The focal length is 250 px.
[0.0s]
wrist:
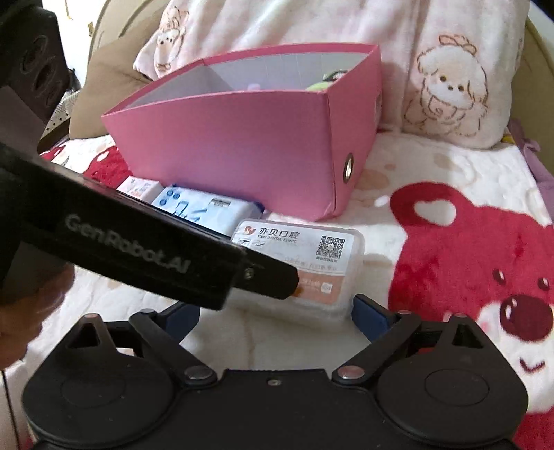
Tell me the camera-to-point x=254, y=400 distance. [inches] About 1.9 inches.
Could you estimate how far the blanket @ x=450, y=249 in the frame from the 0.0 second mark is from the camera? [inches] About 6.0 inches.
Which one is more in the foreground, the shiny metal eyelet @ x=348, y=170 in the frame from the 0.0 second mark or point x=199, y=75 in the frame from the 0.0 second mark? The shiny metal eyelet @ x=348, y=170 in the frame from the 0.0 second mark.
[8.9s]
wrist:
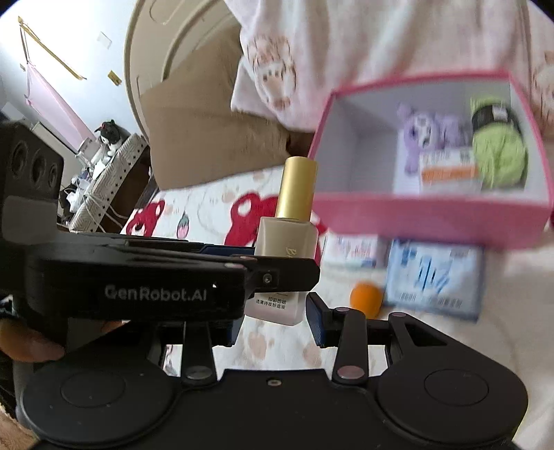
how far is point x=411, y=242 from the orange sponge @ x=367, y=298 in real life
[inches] About 3.5 inches.
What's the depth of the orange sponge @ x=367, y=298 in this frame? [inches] About 10.9 inches.
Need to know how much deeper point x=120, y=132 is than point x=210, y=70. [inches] About 31.5 inches.
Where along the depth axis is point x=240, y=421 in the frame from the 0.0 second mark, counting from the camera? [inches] About 1.7 inches.
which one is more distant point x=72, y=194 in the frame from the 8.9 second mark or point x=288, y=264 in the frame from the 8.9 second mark Point x=72, y=194 in the frame from the 8.9 second mark.
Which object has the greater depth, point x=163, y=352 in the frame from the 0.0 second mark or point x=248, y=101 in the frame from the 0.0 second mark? Point x=248, y=101 in the frame from the 0.0 second mark.
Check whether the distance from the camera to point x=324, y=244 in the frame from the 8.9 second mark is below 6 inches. No.
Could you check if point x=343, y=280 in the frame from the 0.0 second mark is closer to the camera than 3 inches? No.
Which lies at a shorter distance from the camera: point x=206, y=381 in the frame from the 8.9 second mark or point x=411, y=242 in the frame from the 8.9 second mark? Point x=206, y=381 in the frame from the 8.9 second mark.
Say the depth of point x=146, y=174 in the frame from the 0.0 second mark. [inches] About 11.1 inches.
